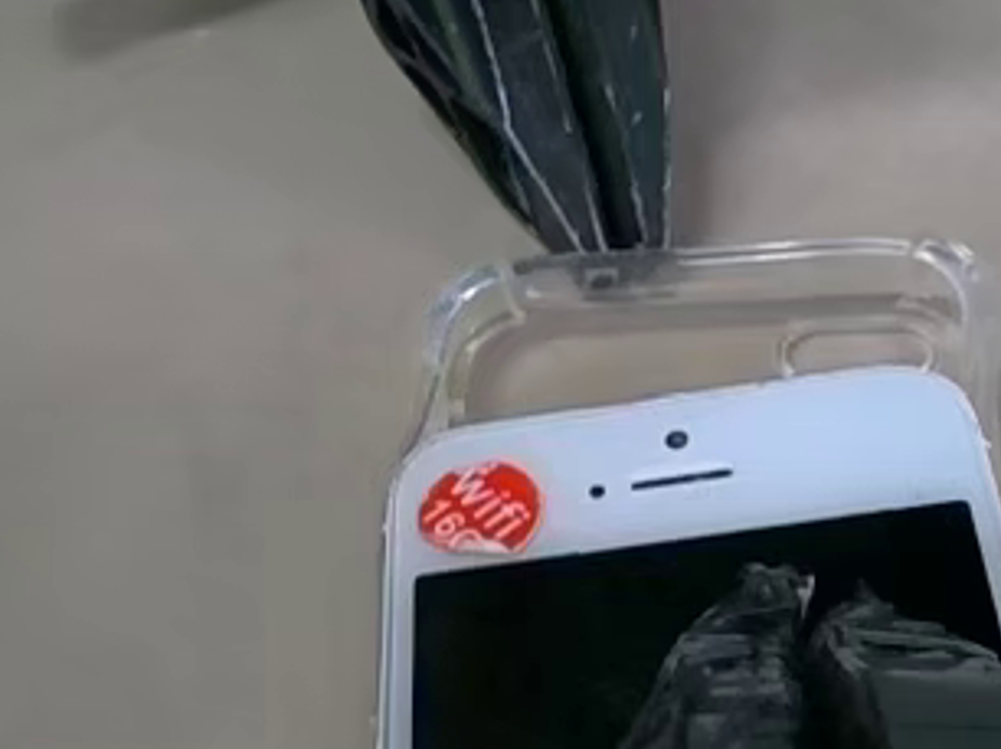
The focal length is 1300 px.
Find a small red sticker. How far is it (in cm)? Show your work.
Position in the image: (482, 505)
Edges: (420, 508), (541, 508)
Size in pixels = 541 - 420 = 121 px
Physical size ~ 1.2 cm
Depth = focal length * physical size / size in pixels = 1300 * 1.2 / 121 = 12.9 cm
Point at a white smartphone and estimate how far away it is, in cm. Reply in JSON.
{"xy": [557, 544], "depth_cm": 12.2}
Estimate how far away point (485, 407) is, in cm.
13.7
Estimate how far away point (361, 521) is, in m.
0.133
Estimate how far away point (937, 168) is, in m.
0.143
